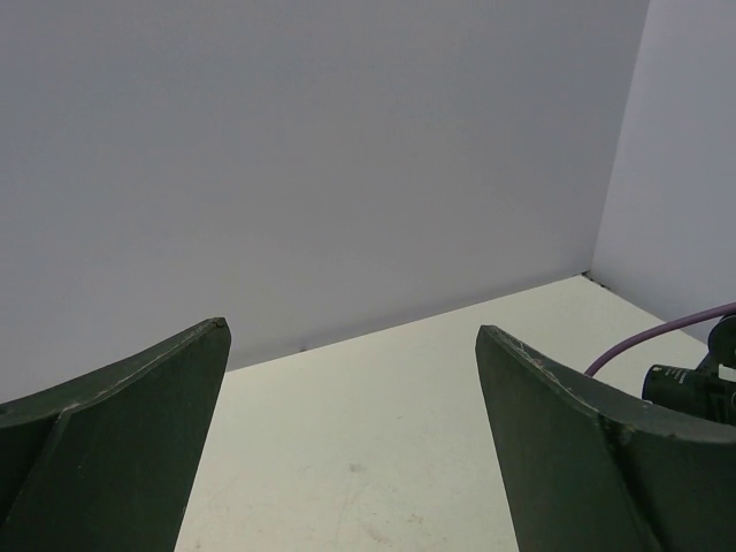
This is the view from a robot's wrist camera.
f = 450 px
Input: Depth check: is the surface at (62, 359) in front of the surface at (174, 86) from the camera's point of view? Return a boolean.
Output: False
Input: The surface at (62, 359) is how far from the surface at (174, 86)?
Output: 0.419 m
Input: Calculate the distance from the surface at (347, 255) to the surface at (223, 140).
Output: 0.261 m
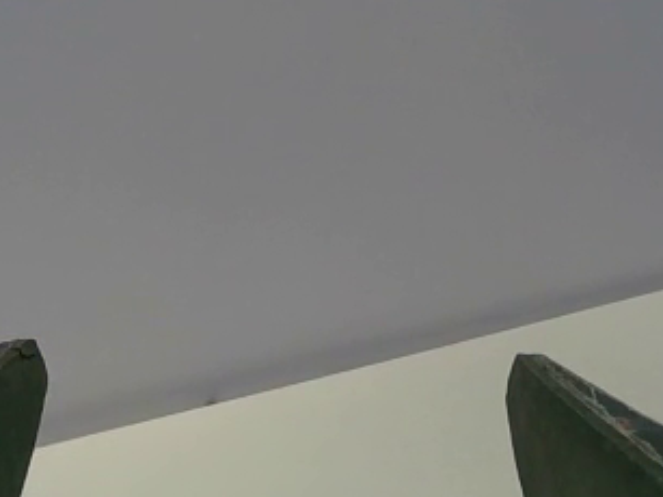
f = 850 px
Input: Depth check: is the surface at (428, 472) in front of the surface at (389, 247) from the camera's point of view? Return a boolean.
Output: True
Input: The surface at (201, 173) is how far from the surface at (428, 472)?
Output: 0.305 m
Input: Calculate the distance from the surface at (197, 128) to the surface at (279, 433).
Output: 0.269 m
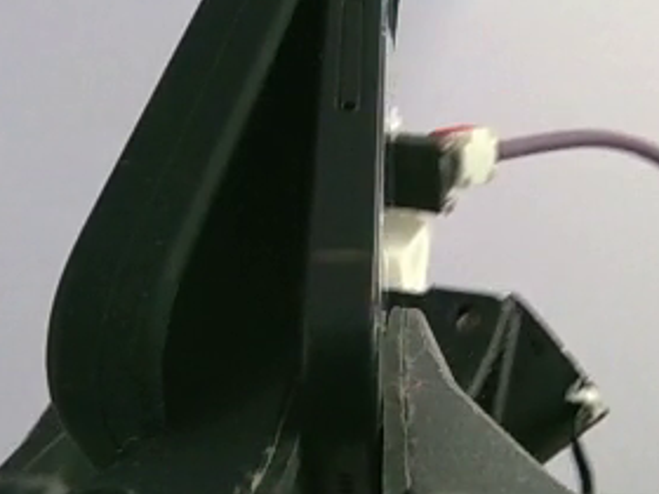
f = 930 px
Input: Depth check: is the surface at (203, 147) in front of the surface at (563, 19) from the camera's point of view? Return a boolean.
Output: True
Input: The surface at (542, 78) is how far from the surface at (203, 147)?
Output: 0.755 m
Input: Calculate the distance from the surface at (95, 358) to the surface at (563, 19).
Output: 0.790 m
